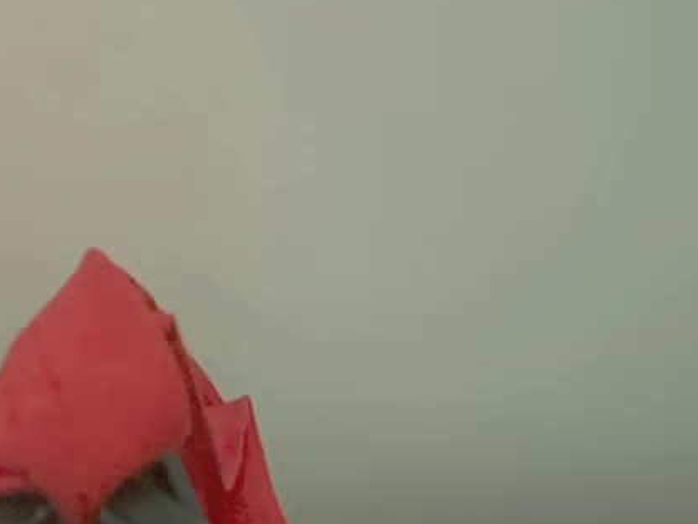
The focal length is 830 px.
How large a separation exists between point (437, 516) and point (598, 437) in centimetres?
6.7

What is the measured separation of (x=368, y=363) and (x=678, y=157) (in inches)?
4.64

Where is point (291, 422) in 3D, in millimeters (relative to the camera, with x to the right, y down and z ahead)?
(-21, 62, 321)

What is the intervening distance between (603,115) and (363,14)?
83mm

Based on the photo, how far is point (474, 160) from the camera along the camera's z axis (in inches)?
11.53

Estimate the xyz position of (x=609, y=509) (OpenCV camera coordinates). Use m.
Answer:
(0.101, 0.100, 0.359)

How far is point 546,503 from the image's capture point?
35.4 cm

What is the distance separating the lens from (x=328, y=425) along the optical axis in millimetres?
324

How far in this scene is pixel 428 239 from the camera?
0.986 ft

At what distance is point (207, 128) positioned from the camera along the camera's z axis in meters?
0.272

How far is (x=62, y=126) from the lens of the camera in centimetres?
26.2

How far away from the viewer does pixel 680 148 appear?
304 mm

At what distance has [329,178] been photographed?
0.286 m

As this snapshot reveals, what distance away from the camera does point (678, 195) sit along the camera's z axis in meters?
0.310

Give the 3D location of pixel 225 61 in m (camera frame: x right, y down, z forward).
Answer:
(-0.039, -0.063, 0.265)
